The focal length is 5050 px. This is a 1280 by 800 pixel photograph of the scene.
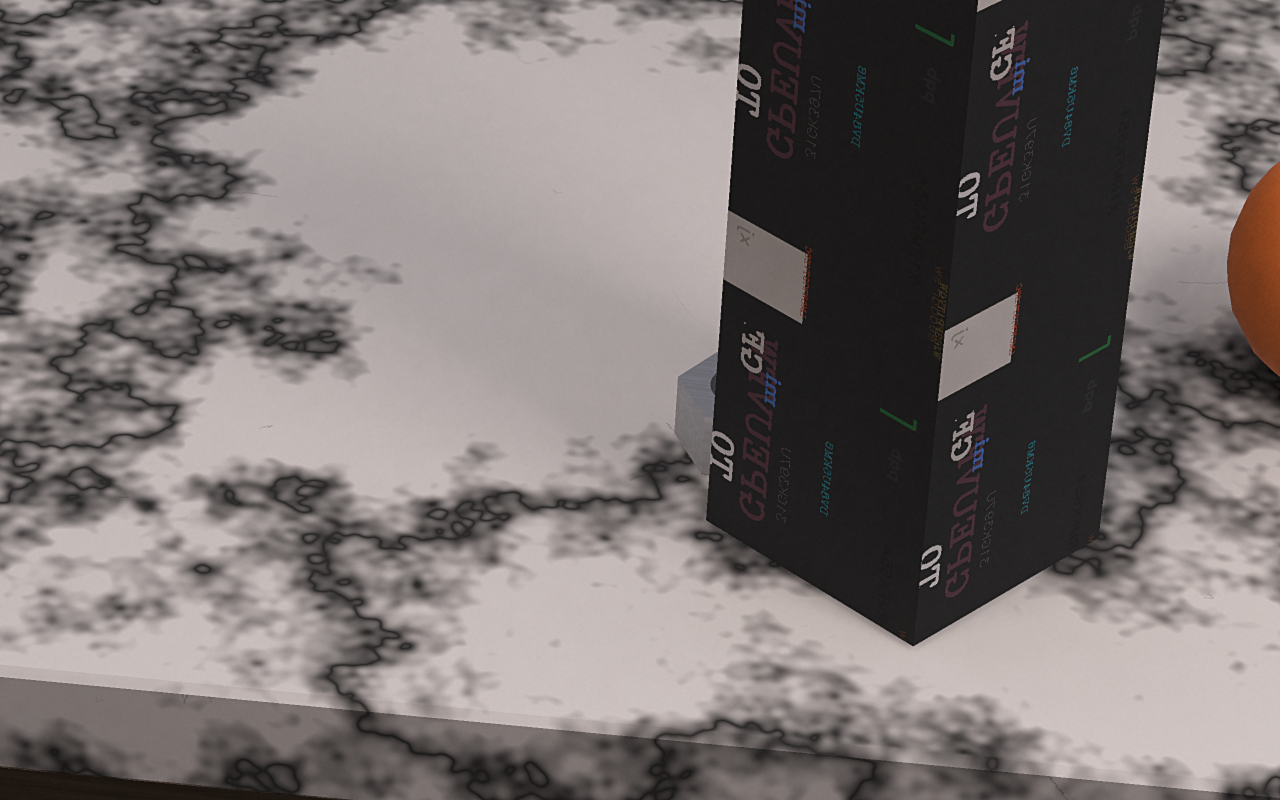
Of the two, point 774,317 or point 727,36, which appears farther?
point 727,36

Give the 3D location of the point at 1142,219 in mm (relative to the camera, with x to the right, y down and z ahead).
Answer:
(134, -48, 1350)

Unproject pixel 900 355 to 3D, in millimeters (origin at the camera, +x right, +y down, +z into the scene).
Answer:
(59, -10, 1149)

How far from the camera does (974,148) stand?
3.646ft

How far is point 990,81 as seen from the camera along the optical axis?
1105 mm

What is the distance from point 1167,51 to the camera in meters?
1.426

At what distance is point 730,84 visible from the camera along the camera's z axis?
1.399 meters

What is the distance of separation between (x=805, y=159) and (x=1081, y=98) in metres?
0.064

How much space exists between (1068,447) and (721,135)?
0.700ft

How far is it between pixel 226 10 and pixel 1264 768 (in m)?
0.418

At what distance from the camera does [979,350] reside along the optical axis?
1149 millimetres

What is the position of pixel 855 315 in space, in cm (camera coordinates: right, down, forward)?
(4.9, -1.9, 115.5)

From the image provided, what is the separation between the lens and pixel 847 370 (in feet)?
3.818

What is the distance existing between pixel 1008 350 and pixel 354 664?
0.549 ft

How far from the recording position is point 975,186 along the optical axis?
1.118m

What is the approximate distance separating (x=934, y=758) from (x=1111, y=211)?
0.132 meters

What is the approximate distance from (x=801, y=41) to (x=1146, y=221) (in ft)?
0.787

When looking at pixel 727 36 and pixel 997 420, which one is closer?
pixel 997 420

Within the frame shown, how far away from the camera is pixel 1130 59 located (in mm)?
1142

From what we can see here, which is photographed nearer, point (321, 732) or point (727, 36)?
point (321, 732)

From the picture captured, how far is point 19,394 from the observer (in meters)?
1.254
